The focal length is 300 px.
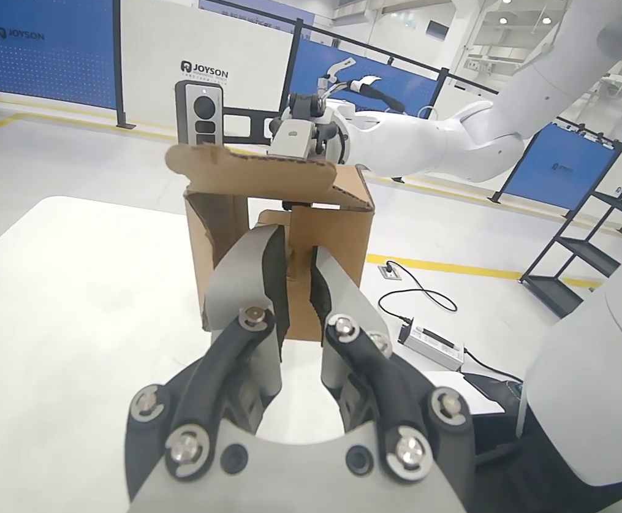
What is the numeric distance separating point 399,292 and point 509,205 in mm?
2954

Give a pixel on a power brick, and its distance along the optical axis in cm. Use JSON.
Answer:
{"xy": [432, 341], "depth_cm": 128.6}

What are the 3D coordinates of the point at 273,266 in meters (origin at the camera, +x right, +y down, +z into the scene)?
(-0.015, 0.004, 0.118)

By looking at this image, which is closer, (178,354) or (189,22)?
(178,354)

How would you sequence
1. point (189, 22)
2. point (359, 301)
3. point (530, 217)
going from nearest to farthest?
point (359, 301)
point (189, 22)
point (530, 217)

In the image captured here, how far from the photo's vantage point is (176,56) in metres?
2.295

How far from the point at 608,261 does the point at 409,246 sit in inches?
46.88

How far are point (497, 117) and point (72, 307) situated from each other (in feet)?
2.100

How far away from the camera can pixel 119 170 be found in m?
1.886

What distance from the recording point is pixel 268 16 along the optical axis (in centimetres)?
228.0

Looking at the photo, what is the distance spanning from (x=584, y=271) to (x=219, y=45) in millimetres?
3702

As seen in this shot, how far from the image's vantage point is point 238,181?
0.357ft

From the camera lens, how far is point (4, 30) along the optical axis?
1931 mm

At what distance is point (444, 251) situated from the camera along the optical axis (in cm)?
220.5

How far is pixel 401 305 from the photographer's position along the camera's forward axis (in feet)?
5.105

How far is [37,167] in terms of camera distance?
1650 mm

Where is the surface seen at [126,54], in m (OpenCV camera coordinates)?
(-1.500, -1.649, 2.216)

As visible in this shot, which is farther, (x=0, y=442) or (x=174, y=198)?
(x=174, y=198)
